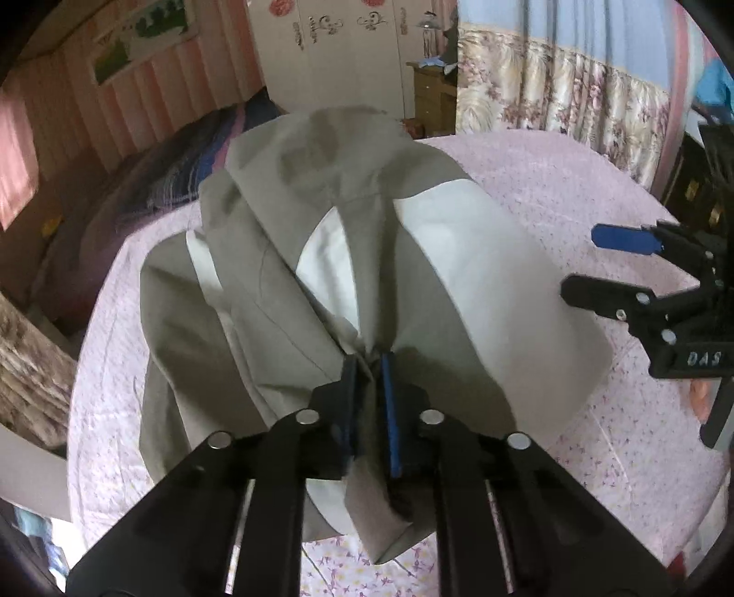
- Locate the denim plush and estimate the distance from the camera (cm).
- can't see any denim plush
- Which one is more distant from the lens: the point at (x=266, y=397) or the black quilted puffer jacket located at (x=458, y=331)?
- not in frame
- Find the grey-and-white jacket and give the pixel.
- (x=321, y=256)
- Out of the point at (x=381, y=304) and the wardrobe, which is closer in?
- the point at (x=381, y=304)
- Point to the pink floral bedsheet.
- (x=597, y=193)
